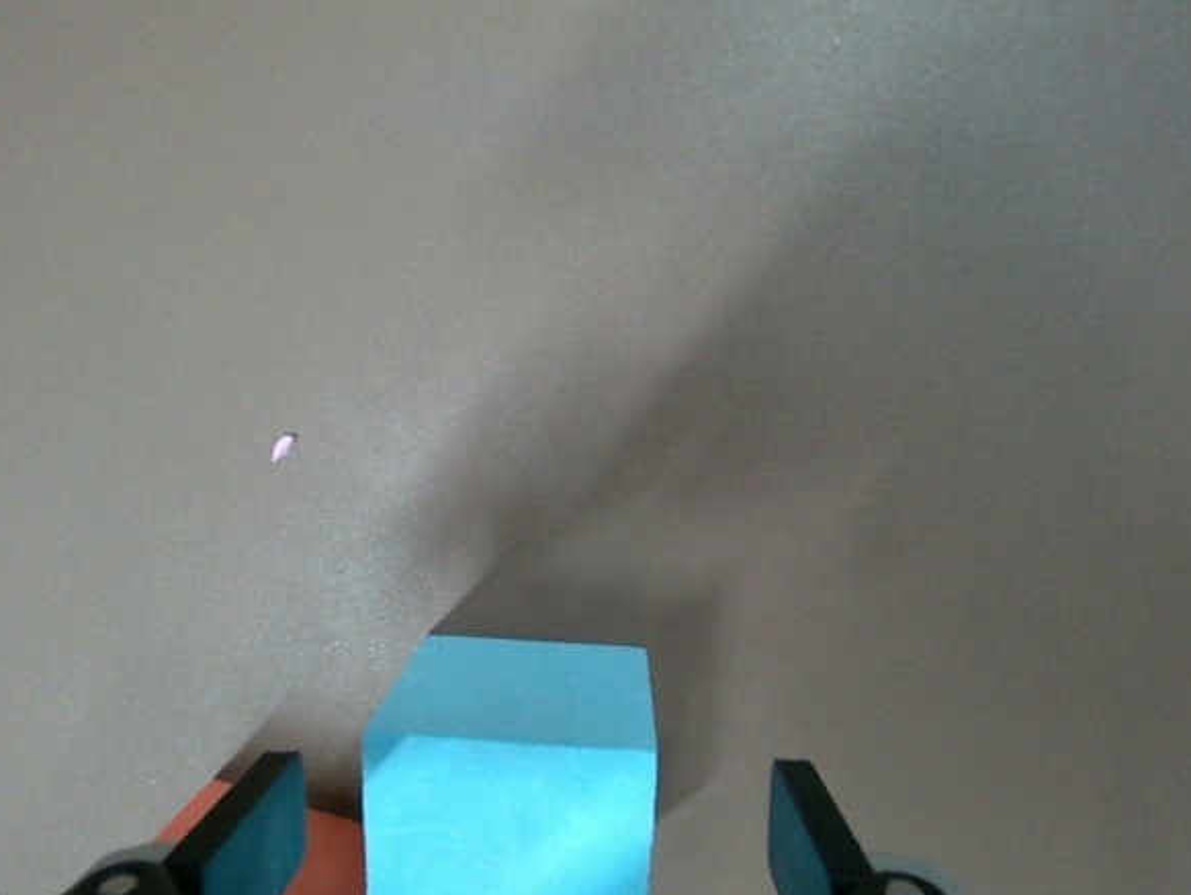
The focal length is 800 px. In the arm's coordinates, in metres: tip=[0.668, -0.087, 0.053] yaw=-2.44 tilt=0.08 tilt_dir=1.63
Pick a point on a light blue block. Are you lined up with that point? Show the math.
Light blue block: at (514, 807)
Going straight down, the gripper lands at: (537, 800)
Offset right in the image ≈ -0.005 m
Offset up in the image ≈ -0.001 m
Image right, in the arm's axes = (cos(yaw), sin(yaw)) = (cos(-2.44), sin(-2.44)) = (-0.764, -0.645)
Image up, in the arm's axes = (-sin(yaw), cos(yaw)) = (0.645, -0.764)
Move = offset right × image right + offset up × image up = -0.005 × (-0.764, -0.645) + (-0.001) × (0.645, -0.764) = (0.003, 0.004) m
Goal = tip + move = (0.668, -0.087) + (0.003, 0.004) = (0.671, -0.083) m
Distance to move = √(0.003² + 0.004²) = 0.005 m
Lined up (within 0.02 m)? 0.005 < 0.02, so yes
